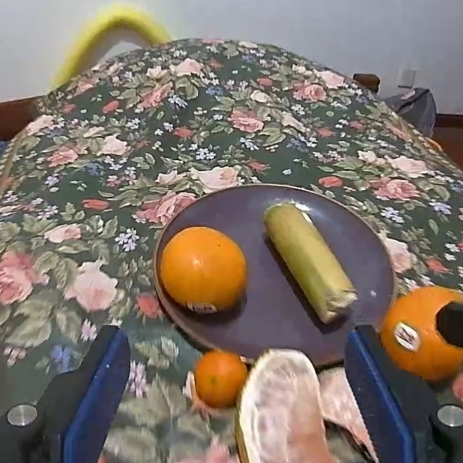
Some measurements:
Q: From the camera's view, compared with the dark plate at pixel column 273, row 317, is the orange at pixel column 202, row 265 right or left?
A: left
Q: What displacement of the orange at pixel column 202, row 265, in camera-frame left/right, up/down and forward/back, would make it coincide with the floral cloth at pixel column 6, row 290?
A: left 15.4 cm; down 2.3 cm; forward 0.5 cm
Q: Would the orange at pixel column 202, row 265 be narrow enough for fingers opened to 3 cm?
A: no
